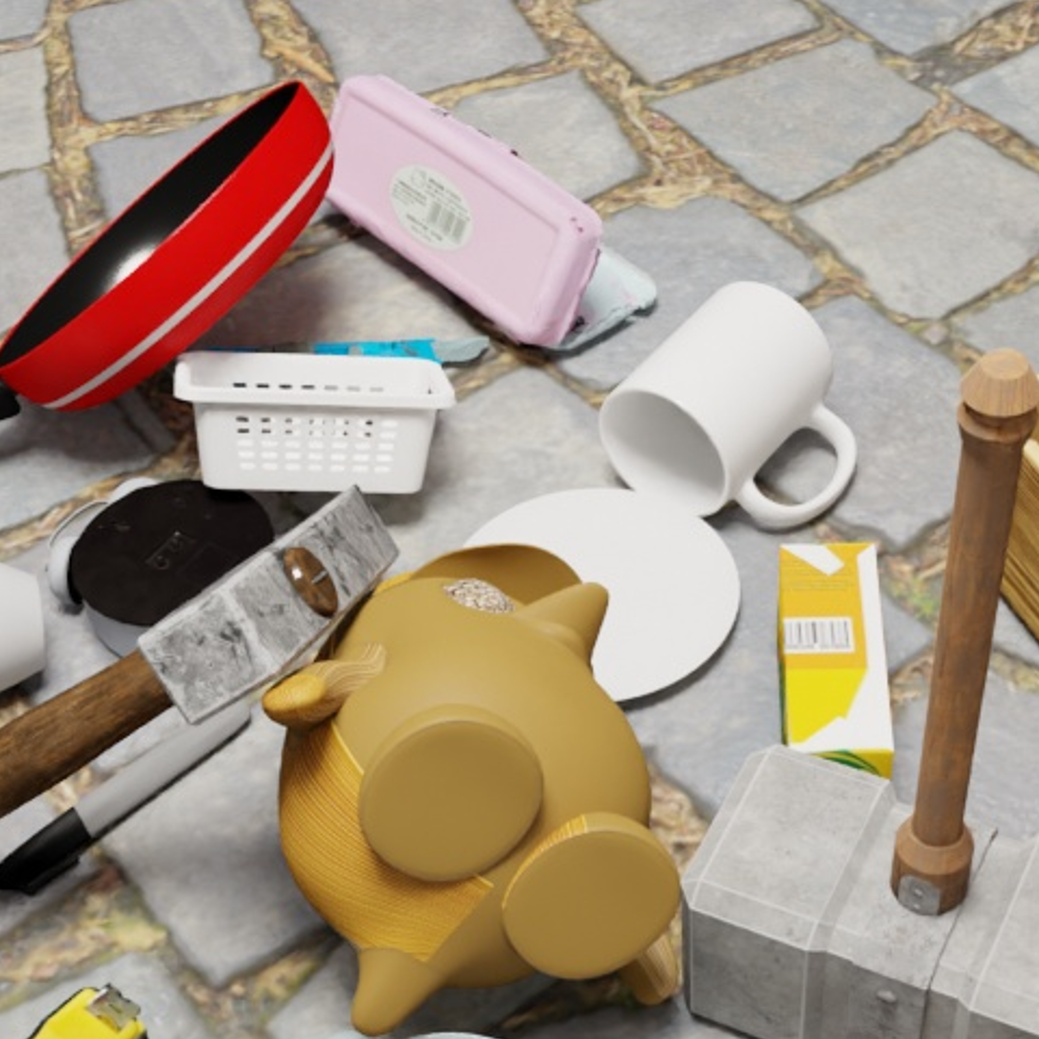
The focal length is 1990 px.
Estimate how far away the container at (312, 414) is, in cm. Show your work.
Opposite edges: (172, 393), (454, 398)
Physical size ≈ 13.4 cm
Apparent size = sqrt((454 - 172)^2 + (398 - 393)^2) = 282 px
Depth = focal length * physical size / apparent size = 1990 * 13.4 / 282 = 94.6 cm
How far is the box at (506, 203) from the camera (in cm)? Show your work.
Opposite edges: (334, 98), (628, 320)
Physical size ≈ 19.8 cm
Apparent size = sqrt((628 - 334)^2 + (320 - 98)^2) = 368 px
Depth = focal length * physical size / apparent size = 1990 * 19.8 / 368 = 107.1 cm
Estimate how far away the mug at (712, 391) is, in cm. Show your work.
Opposite edges: (598, 431), (853, 433)
Physical size ≈ 12.0 cm
Apparent size = sqrt((853 - 598)^2 + (433 - 431)^2) = 255 px
Depth = focal length * physical size / apparent size = 1990 * 12.0 / 255 = 93.6 cm
